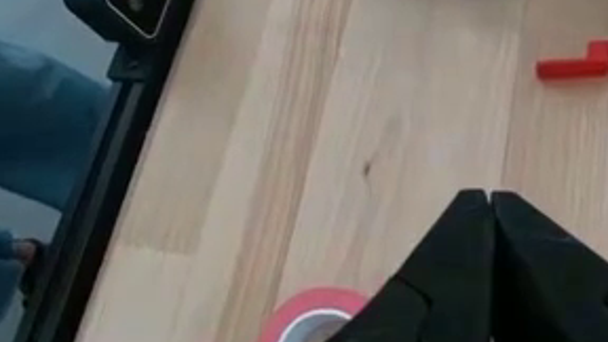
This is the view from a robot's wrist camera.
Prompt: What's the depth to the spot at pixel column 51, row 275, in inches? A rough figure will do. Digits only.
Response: 14

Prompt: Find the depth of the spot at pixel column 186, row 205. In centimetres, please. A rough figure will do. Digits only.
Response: 35

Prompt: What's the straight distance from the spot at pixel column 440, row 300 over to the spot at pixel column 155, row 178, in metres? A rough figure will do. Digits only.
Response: 0.31

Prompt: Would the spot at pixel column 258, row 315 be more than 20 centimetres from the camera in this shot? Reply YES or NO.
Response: YES

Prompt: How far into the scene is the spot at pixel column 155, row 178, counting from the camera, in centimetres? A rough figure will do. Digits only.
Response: 37

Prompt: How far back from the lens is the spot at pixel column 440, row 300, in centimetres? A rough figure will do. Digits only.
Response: 7

